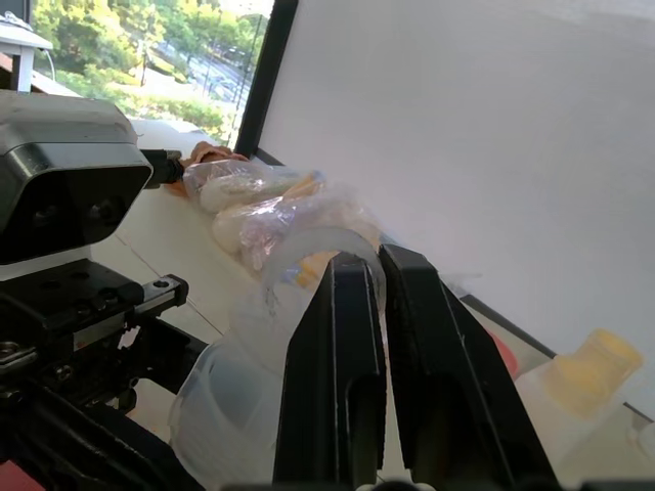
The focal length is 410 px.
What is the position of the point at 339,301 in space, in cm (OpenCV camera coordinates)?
(0.3, 1.0, 7.0)

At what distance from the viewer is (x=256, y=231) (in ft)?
1.628

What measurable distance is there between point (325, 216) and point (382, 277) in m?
0.512

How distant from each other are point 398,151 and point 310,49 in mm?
290

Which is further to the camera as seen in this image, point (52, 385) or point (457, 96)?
point (457, 96)

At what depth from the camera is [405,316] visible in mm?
68

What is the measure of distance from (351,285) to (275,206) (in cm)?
47.2

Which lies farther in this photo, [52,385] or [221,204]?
[221,204]

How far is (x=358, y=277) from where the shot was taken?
0.077m

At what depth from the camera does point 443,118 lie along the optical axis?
25.86 inches

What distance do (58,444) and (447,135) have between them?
2.154 ft

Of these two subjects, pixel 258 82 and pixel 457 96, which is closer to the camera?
pixel 457 96

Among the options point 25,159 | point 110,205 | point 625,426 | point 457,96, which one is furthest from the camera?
point 457,96

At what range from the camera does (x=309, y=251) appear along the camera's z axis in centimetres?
10.5

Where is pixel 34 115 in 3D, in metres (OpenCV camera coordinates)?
(-0.076, -0.035, 0.105)

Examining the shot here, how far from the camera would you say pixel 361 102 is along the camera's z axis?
74.2 centimetres

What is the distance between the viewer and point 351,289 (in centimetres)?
7.3

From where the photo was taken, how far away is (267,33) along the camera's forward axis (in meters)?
0.826

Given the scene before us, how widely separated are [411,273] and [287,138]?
792 mm

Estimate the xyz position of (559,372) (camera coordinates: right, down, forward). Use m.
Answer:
(0.251, 0.135, 0.423)

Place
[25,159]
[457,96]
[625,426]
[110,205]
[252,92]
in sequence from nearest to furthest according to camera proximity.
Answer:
1. [25,159]
2. [110,205]
3. [625,426]
4. [457,96]
5. [252,92]

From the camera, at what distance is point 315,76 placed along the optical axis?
2.606ft
